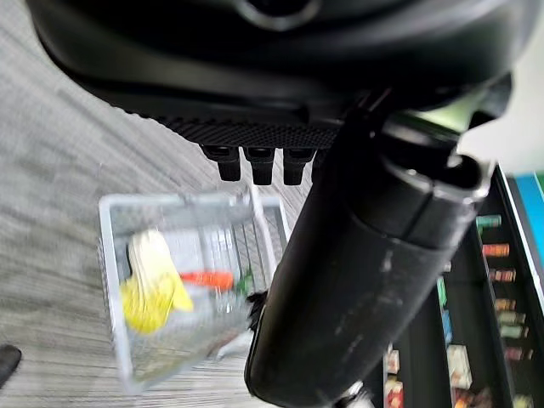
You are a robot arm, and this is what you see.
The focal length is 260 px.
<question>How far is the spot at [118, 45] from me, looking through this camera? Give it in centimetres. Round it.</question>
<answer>4cm</answer>
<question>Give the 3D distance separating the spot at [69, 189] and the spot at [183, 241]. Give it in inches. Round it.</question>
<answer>15in</answer>
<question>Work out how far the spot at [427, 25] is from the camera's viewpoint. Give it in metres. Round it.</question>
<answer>0.04m</answer>
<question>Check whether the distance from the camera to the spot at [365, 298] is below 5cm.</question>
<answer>no</answer>
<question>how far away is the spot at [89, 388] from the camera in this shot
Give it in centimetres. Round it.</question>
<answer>67cm</answer>
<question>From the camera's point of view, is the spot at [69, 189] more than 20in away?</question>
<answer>yes</answer>
